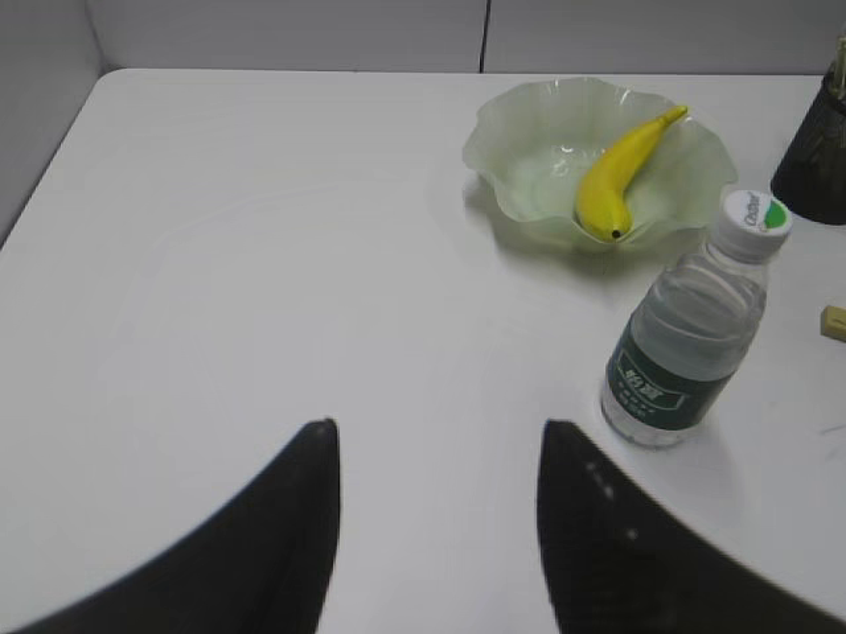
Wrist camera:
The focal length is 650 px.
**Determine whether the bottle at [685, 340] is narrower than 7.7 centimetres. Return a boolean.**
True

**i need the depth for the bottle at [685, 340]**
About 32.9 centimetres.

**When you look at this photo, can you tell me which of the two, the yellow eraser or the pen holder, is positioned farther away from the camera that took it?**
The pen holder.

